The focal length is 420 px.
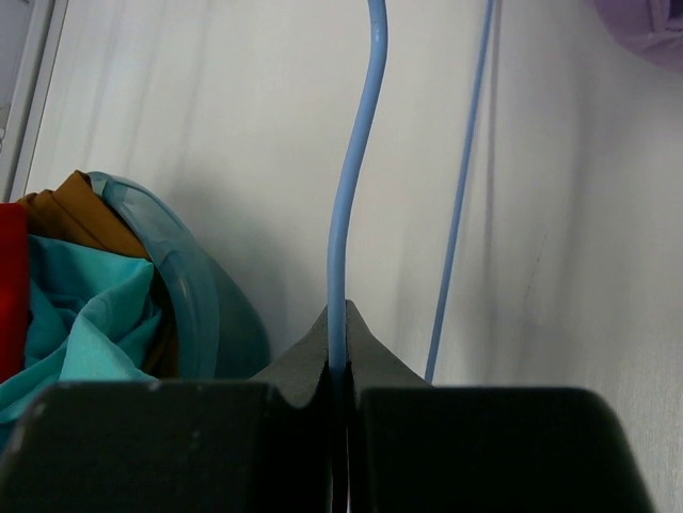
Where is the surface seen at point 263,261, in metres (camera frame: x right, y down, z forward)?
(-0.060, 0.001, 0.303)

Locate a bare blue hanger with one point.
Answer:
(348,192)

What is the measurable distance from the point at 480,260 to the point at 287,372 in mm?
153

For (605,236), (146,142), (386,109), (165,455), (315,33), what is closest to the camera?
(165,455)

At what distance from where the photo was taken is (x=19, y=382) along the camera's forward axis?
0.615 ft

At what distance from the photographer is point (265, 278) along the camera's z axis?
0.979ft

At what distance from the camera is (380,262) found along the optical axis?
24.6 centimetres

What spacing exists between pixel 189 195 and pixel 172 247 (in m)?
0.159

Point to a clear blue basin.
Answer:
[181,267]

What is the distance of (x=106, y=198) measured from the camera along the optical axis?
27.6cm

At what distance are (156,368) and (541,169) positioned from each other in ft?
0.746

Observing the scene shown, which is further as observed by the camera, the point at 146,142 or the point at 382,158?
the point at 146,142

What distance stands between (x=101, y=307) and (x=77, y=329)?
1.8 cm

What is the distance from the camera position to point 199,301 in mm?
212

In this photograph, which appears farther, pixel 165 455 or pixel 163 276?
pixel 163 276

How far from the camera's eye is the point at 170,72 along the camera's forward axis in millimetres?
438

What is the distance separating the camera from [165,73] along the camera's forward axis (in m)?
0.443

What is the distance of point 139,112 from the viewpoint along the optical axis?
0.462 meters

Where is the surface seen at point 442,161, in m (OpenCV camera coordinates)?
(0.054, -0.055, 0.235)
